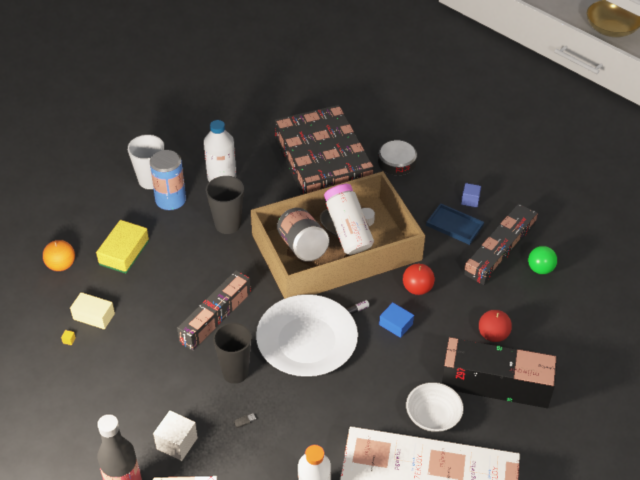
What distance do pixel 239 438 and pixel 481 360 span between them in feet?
1.51

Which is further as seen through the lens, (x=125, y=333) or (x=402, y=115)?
(x=402, y=115)

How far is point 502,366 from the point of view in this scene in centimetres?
188.2

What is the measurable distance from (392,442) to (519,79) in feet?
3.65

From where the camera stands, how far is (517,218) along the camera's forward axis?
85.85 inches

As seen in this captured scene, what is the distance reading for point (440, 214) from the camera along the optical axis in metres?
2.23

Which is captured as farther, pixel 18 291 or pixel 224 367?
pixel 18 291

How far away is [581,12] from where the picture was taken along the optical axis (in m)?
2.70

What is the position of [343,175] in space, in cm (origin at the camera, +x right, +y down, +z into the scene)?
(5.0, -13.8, 223.4)

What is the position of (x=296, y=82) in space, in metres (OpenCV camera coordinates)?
(-0.057, -0.383, 2.533)

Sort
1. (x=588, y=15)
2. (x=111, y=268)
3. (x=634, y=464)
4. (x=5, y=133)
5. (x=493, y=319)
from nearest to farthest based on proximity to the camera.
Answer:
1. (x=634, y=464)
2. (x=493, y=319)
3. (x=111, y=268)
4. (x=5, y=133)
5. (x=588, y=15)

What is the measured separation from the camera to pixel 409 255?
212.3cm

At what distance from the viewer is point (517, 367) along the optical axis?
188.1cm

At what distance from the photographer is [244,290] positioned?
2.06 m

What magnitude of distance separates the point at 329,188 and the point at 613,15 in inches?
39.57

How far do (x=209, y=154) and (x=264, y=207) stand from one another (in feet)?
0.61

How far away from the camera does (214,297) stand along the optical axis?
2.02 meters
